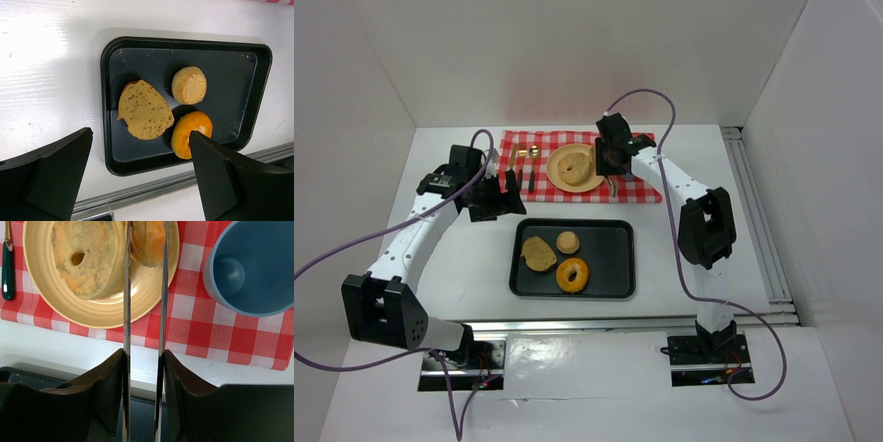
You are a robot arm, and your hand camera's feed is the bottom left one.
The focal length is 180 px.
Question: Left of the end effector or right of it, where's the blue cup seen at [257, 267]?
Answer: Right.

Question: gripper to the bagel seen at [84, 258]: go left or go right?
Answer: Left.

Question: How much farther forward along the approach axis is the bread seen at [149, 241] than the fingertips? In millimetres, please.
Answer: 88 mm.

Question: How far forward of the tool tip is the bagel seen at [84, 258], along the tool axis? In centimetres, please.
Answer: 11.3 cm.

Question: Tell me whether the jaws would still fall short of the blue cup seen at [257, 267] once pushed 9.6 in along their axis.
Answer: No.

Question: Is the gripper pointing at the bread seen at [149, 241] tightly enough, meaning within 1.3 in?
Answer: No.

